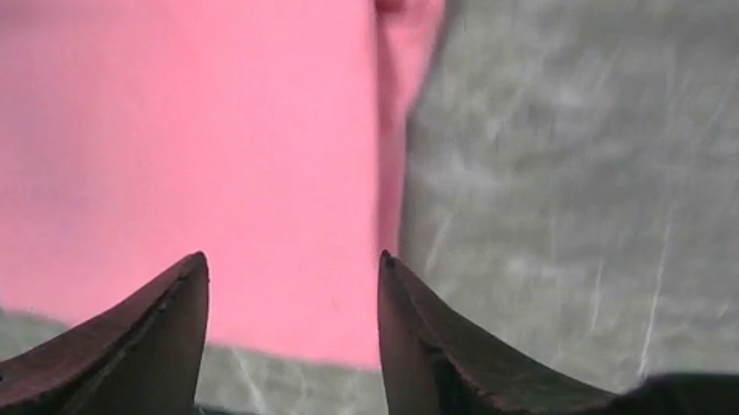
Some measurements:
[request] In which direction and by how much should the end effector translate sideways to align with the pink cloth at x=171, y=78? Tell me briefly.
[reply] Just about 52 mm left.
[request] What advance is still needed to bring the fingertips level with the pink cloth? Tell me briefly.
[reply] 113 mm in the pointing direction.
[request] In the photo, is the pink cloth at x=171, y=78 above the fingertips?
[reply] Yes.
